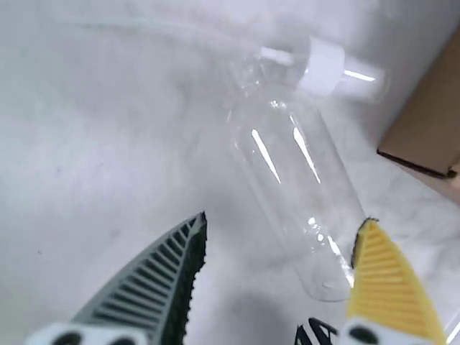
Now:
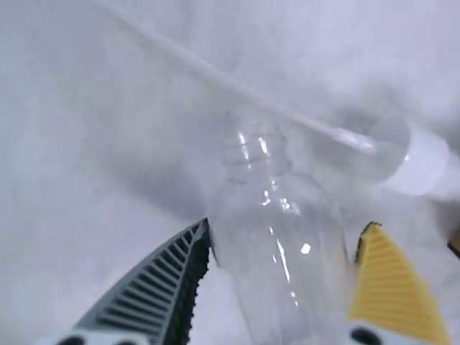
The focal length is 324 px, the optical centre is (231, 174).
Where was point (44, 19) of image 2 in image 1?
[45, 59]
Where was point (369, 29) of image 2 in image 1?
[268, 14]
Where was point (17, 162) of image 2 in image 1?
[41, 169]
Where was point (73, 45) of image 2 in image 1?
[68, 73]
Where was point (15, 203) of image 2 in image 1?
[44, 203]
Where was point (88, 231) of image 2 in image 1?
[102, 215]
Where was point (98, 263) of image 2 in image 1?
[114, 241]
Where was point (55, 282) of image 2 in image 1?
[84, 266]
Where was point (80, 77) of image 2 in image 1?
[76, 95]
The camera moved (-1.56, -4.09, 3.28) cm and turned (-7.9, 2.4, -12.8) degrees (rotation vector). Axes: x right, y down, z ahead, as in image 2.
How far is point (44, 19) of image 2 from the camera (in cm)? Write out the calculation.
Match in image 1: (45, 59)
Lens distortion: small
With the camera's turn undone = (45, 59) rotated by (7.9, -2.4, 12.8) degrees = (51, -43)
Shift in y = -43 - 19 = -62 px
Pixels from centre = -43 - 174 = -217 px
Depth = (focal length * move down - pixels from centre * move ahead) / shift = (324 * (-4.09) - (-217) * 3.28) / (-62) = (-1325.16 - (-711.76)) / (-62) = -613.4 / (-62) = 9.9 cm
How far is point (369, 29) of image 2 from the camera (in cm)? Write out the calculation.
Match in image 1: (268, 14)
Lens distortion: small
With the camera's turn undone = (268, 14) rotated by (7.9, -2.4, 12.8) degrees = (299, -32)
Shift in x = 299 - 369 = -70 px
Pixels from centre = 299 - 231 = 68 px
Depth = (focal length * move right - pixels from centre * move ahead) / shift = (324 * (-1.56) - 68 * 3.28) / (-70) = (-505.44 - 223.04) / (-70) = -728.48 / (-70) = 10.4 cm
